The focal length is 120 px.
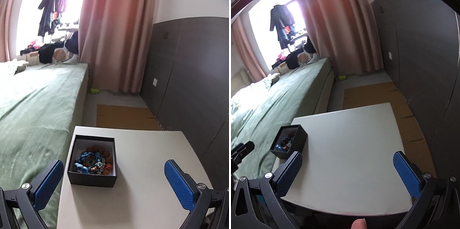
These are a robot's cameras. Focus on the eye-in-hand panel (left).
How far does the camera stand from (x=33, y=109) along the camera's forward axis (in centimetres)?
45.8

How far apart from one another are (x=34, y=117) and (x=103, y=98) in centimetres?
121.5

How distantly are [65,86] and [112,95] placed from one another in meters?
1.023

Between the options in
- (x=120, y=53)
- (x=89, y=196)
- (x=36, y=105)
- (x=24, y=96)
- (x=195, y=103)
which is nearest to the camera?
(x=89, y=196)

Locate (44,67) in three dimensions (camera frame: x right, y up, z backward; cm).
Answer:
(-81.4, 56.3, -116.4)

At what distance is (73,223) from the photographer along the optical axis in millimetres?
151

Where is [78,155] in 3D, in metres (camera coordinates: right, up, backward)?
(-0.089, -0.101, -0.277)

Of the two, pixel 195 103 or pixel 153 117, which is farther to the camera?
pixel 153 117

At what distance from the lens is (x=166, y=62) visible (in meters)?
1.093

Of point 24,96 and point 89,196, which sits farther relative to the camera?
point 24,96

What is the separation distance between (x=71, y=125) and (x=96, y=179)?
0.949 ft

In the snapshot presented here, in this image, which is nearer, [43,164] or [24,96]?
[43,164]

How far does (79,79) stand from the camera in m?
0.864

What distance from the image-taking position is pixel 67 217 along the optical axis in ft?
0.522

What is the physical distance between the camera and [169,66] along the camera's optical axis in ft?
3.459

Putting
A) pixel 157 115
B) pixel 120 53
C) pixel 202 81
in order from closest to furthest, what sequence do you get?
pixel 202 81, pixel 157 115, pixel 120 53

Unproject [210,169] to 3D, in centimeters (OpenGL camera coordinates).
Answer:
(59.9, -32.1, -50.9)

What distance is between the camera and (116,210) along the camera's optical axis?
0.192m

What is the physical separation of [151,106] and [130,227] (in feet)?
4.558

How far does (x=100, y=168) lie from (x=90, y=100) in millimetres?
1316

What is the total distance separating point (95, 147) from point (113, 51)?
1415 millimetres

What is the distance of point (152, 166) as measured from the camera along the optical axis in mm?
305

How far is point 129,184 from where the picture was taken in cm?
25.1
